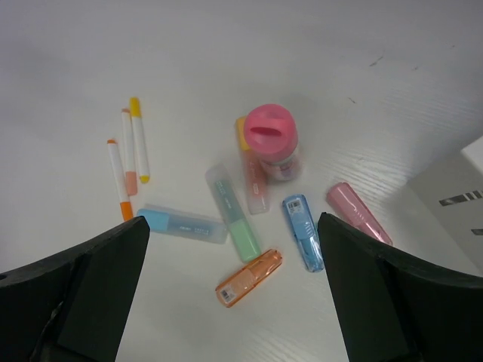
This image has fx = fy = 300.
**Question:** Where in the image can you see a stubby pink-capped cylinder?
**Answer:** [269, 139]

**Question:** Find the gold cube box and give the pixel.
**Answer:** No gold cube box in this image

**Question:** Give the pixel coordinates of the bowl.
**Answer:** No bowl in this image

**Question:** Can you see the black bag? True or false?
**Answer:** False

